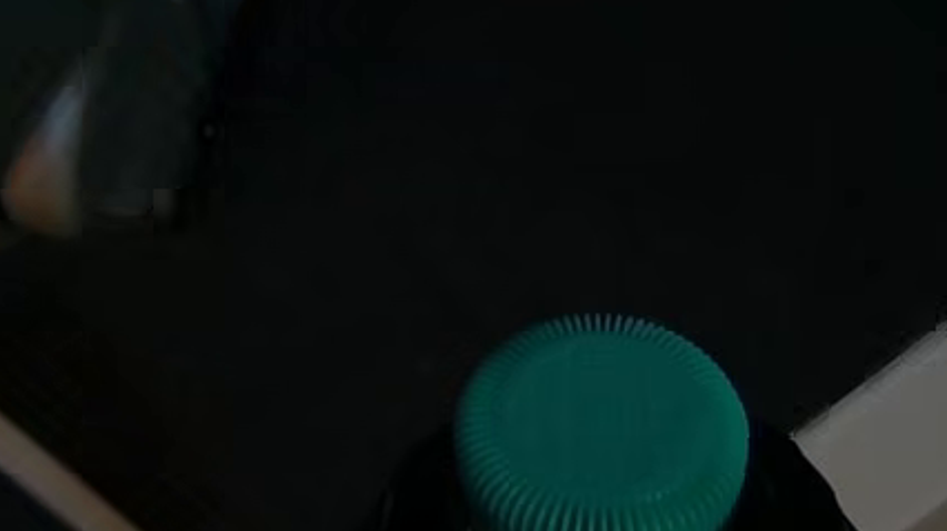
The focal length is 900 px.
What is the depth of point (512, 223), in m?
0.569
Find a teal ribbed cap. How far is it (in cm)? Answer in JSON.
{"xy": [601, 429], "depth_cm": 8.0}
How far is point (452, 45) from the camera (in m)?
0.530
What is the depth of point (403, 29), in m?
0.523
